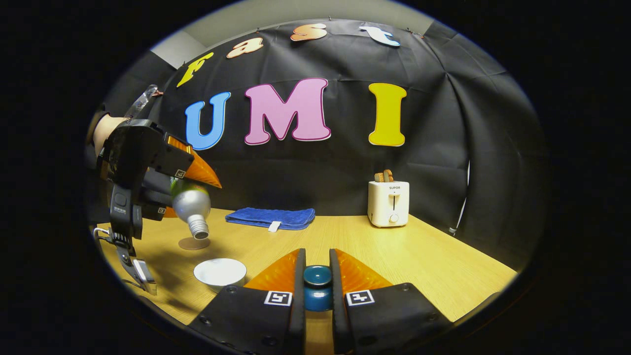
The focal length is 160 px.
The depth of the wooden table seen at [434, 266] minus the depth of the dark blue teacup lid seen at [317, 285] comes out to one hundred twenty-three millimetres.
The depth of the folded blue towel seen at [271, 217] is six hundred thirty-seven millimetres.
The depth of the spot at pixel [383, 192] is four hundred ninety-eight millimetres.
The distance between the lens and the spot at pixel [301, 127] is six hundred forty-five millimetres.
